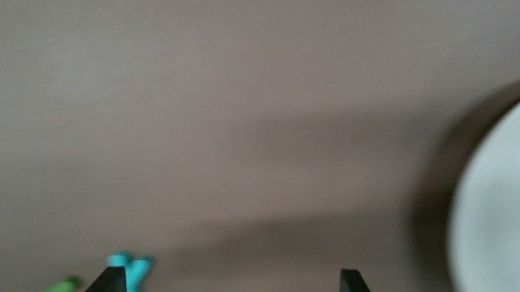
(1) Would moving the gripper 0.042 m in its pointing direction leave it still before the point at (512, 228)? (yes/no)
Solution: yes
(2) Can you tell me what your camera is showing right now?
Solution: A blurry view of a plain brownish-grey surface shows part of a pale rounded object at the right edge, with small bright blue and green things and dark gripper tips along the bottom.
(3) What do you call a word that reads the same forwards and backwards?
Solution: A palindrome
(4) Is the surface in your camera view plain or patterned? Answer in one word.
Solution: Plain
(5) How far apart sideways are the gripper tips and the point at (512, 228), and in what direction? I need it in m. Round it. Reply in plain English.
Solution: The side offset from the fingertips to the point at (512, 228) works out to 0.17 m right.
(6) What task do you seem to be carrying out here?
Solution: The task isn't clear from this view, though I may be about to handle the small blue or green things near my gripper.
